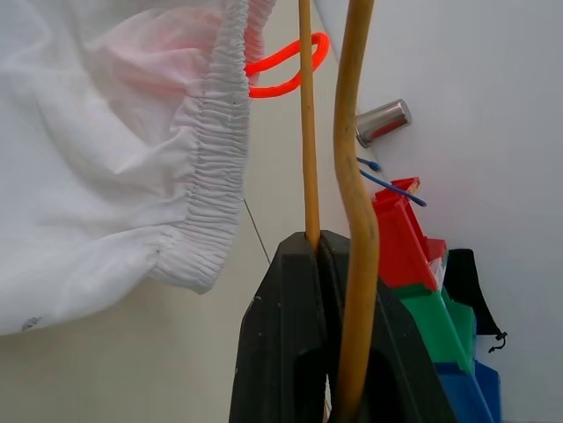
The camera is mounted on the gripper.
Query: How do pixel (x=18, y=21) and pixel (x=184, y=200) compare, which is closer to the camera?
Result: Pixel (x=184, y=200)
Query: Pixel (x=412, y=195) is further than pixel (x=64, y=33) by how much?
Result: 294 millimetres
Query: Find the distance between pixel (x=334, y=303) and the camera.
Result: 65 millimetres
